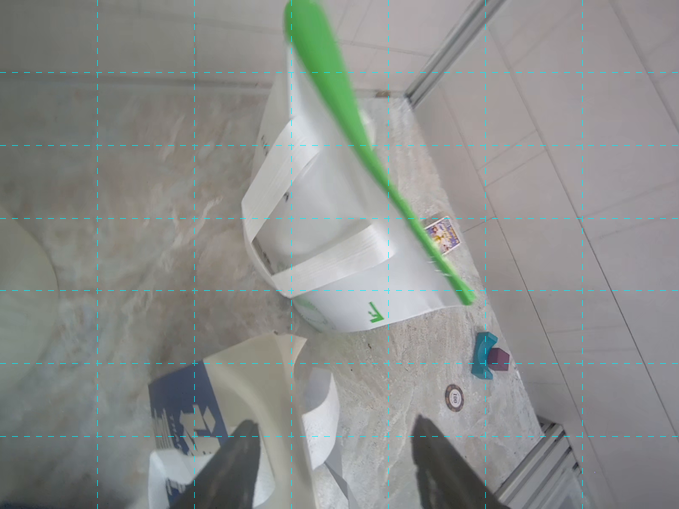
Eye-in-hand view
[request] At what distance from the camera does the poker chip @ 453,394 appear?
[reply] Roughly 46.7 centimetres
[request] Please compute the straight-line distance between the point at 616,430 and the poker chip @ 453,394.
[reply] Roughly 29.1 centimetres
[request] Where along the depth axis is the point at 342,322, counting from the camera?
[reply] Roughly 29.0 centimetres
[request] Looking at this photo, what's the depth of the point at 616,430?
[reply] Roughly 47.6 centimetres
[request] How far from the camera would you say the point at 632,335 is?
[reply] Roughly 43.6 centimetres
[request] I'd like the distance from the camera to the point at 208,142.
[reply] Roughly 40.3 centimetres
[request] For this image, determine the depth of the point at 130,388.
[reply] Roughly 28.9 centimetres
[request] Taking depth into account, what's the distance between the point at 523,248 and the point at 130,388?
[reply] Roughly 63.7 centimetres
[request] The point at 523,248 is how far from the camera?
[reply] Roughly 54.2 centimetres
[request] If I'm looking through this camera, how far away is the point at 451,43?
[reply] Roughly 55.2 centimetres
